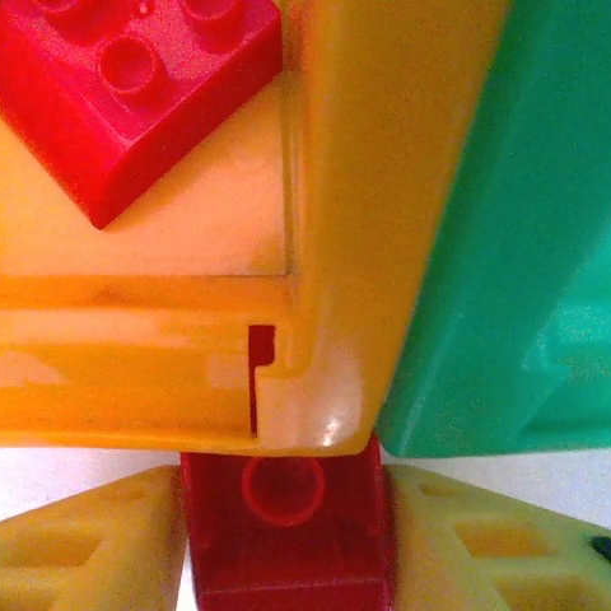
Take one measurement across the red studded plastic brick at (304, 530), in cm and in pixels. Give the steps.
Actual span ≈ 3.2 cm
Edges: (191, 540), (390, 524)
Apparent span = √((390 − 191)² + (540 − 524)²) = 200 px
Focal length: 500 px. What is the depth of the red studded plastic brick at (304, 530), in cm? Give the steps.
Distance = focal length × actual span / apparent span = 500 × 3.2 / 200 = 8.0 cm
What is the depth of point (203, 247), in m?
0.097
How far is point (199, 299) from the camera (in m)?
0.062
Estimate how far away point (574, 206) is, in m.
0.036
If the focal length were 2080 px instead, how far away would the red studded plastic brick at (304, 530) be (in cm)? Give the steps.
Distance = focal length × actual span / apparent span = 2080 × 3.2 / 200 = 33.3 cm
